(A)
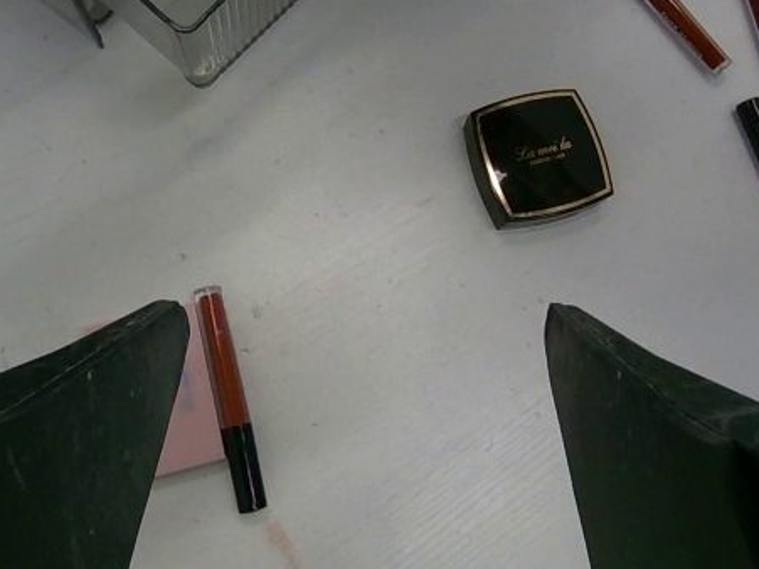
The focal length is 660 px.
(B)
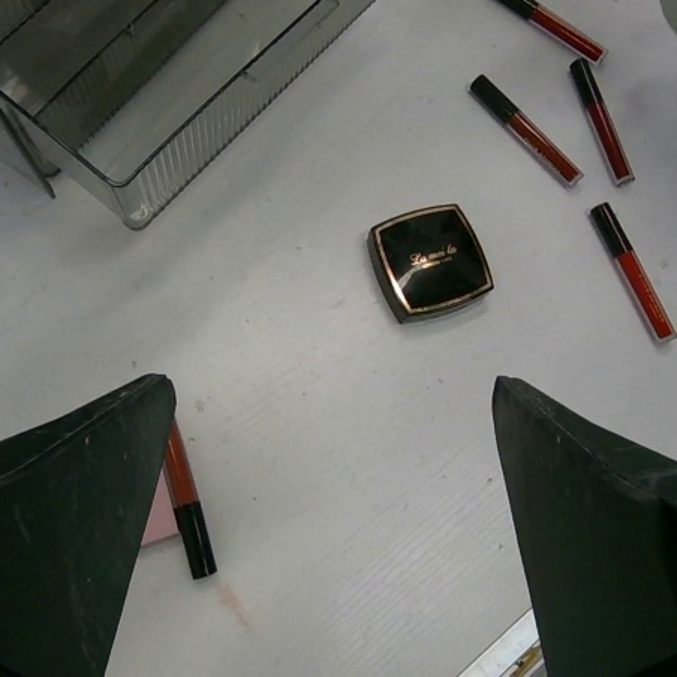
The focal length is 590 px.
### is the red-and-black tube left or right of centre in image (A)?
left

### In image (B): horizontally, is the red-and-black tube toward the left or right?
right

